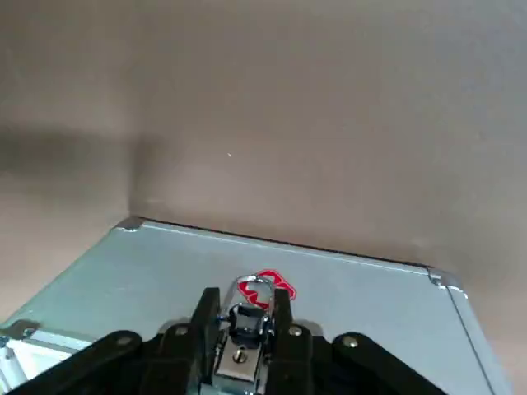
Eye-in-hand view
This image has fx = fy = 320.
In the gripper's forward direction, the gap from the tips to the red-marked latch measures 0.034 m.
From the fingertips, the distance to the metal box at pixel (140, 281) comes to 0.073 m.
